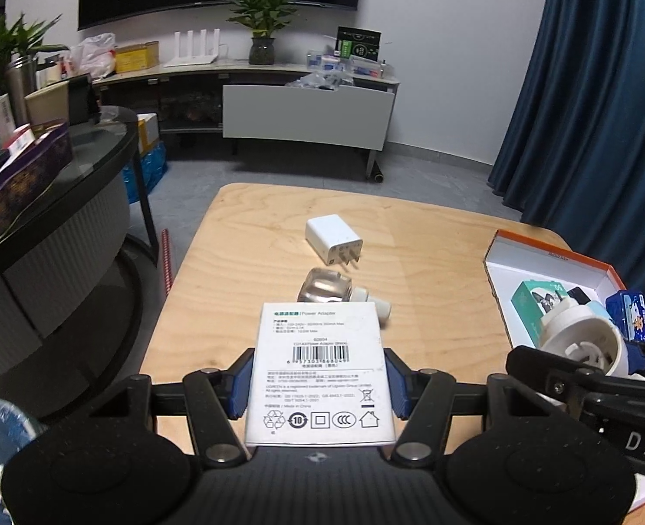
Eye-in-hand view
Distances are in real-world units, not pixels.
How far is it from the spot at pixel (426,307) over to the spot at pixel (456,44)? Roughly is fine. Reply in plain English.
Straight-line distance, the spot at pixel (426,307) to the spot at pixel (456,44): 152 centimeters.
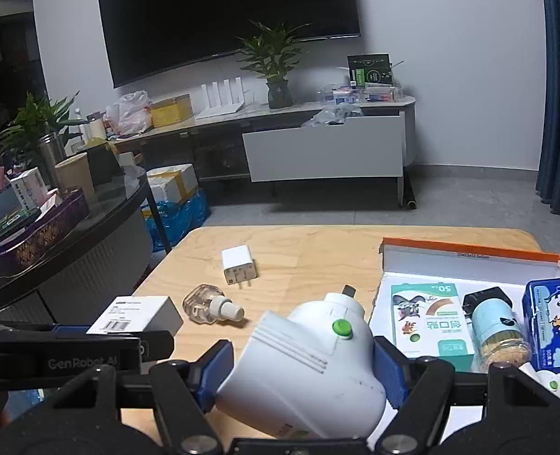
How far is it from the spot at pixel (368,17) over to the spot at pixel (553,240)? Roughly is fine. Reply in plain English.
Straight-line distance, the spot at pixel (368,17) to the spot at pixel (553,240): 123 centimeters.
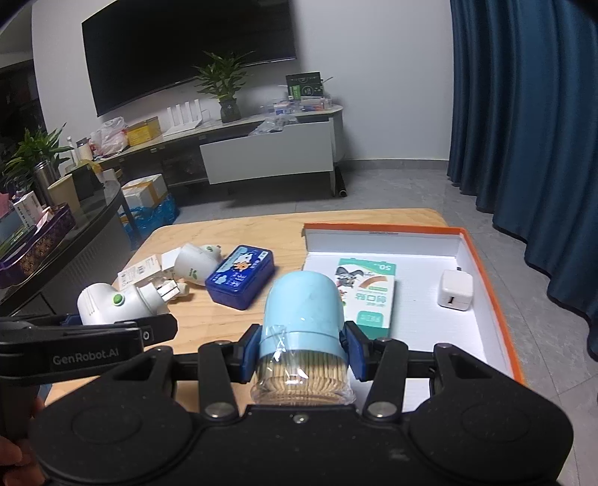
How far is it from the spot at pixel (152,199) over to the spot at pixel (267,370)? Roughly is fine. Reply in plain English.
Straight-line distance, the spot at pixel (152,199) to the spot at pixel (267,370): 137 centimeters.
